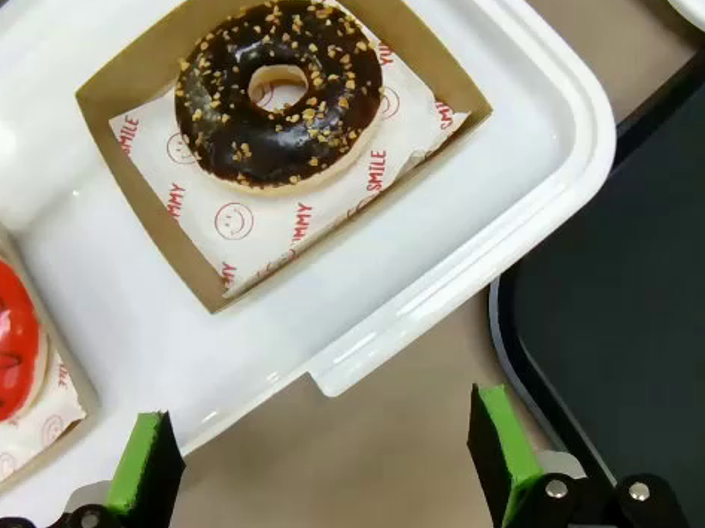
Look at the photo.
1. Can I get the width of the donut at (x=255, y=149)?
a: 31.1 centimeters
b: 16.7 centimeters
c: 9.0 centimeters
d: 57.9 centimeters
c
